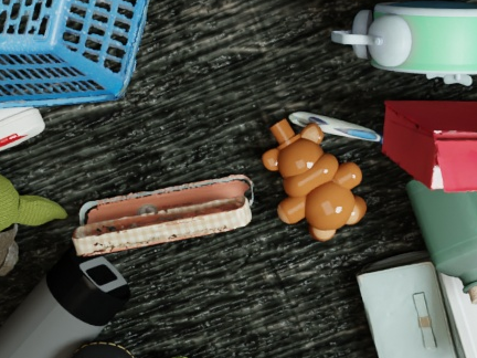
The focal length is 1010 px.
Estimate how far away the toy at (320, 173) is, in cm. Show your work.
Edge pixels: (314, 122), (314, 238)
Actual span ≈ 11.8 cm
Span in the image = 238 - 122 = 116 px
Distance = focal length · actual span / span in the image = 1010 · 11.8 / 116 = 102.7 cm
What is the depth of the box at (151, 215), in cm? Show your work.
Edge pixels: (73, 232), (252, 198)
Actual span ≈ 18.6 cm
Span in the image = √((252 - 73)² + (232 - 198)²) = 182 px
Distance = focal length · actual span / span in the image = 1010 · 18.6 / 182 = 103.2 cm
